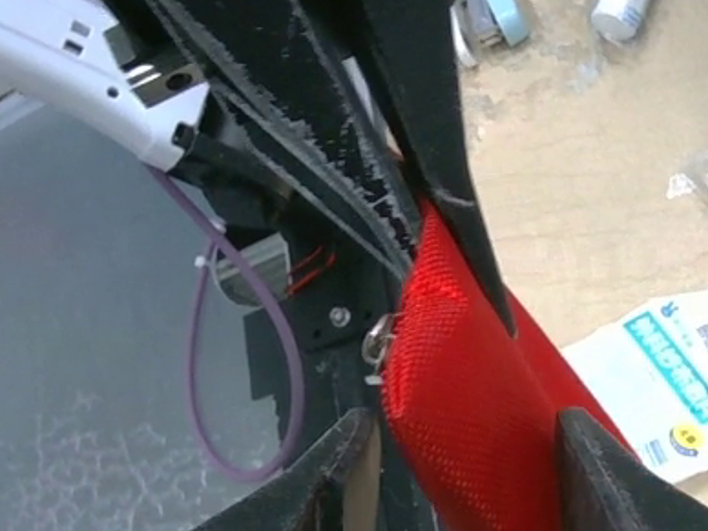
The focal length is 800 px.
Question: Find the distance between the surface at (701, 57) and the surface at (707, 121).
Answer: around 4.5 cm

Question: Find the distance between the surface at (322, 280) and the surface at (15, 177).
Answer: around 39.3 cm

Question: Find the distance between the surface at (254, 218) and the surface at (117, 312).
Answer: around 22.0 cm

